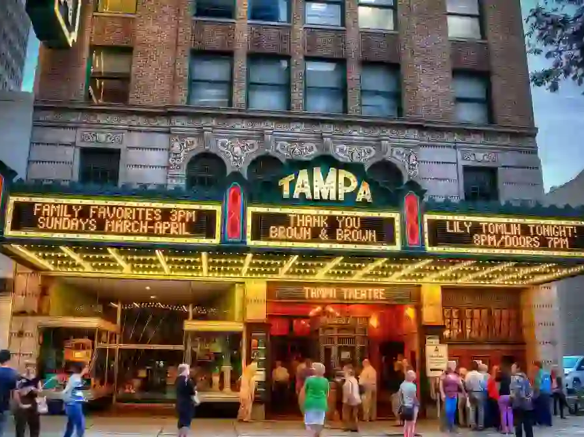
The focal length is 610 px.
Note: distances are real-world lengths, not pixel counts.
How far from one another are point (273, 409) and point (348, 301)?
4255 mm

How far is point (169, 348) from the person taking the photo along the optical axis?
21311 millimetres

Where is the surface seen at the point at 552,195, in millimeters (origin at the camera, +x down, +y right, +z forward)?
(-1854, 21152, 49223)

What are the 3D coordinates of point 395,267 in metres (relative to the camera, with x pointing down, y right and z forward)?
(1.46, 3.06, 17.89)

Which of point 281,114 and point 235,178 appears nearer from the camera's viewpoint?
point 235,178

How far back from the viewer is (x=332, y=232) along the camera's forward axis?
15.0 metres

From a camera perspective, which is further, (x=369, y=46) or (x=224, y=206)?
(x=369, y=46)

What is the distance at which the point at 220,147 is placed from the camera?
20.2 meters

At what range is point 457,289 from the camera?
20880mm

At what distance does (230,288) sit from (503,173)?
34.0ft

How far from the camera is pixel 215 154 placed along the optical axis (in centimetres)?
2028

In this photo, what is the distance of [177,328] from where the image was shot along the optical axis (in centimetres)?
2154

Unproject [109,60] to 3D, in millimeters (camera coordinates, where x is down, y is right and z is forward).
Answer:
(-5505, -6367, 21285)

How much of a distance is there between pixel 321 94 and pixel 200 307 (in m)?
8.66

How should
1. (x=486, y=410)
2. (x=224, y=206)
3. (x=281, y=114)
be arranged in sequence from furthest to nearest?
(x=281, y=114) → (x=486, y=410) → (x=224, y=206)

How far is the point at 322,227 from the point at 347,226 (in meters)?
0.64

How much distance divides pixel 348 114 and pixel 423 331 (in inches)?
307

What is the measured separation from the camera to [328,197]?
49.9ft

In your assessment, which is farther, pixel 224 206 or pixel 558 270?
pixel 558 270

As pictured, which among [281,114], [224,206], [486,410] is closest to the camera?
[224,206]

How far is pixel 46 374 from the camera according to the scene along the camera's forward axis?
1859 cm

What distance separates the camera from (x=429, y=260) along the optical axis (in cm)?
1617

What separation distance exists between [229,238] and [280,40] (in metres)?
10.0
